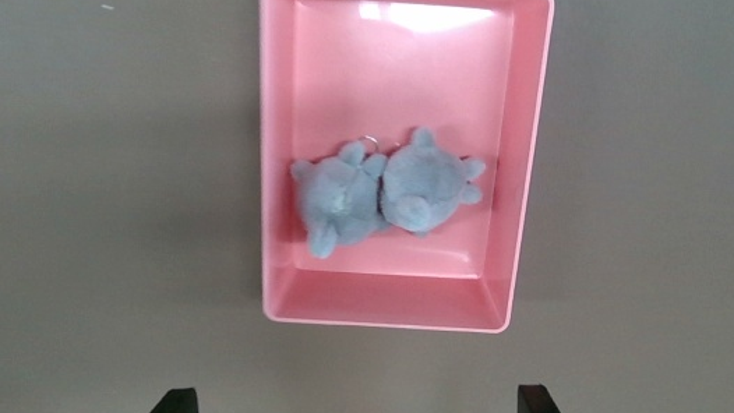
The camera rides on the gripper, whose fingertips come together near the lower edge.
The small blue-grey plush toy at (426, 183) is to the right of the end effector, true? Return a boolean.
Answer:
true
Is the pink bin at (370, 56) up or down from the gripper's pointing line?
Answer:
up
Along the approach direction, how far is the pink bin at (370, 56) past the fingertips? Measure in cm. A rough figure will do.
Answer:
41
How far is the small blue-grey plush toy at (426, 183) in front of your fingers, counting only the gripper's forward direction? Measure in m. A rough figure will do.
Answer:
0.36
